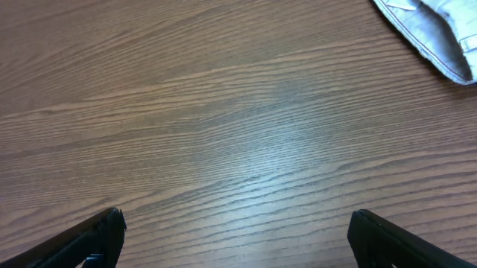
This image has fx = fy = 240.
<question>Estimate the distance between the camera and the off-white garment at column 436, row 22. No need to be exact.</question>
<answer>Approx. 28 centimetres</answer>
<question>Before approaching the off-white garment, how far must I move horizontally and vertically to be lined up? No need to be exact.</question>
<answer>23 centimetres right, 7 centimetres up</answer>
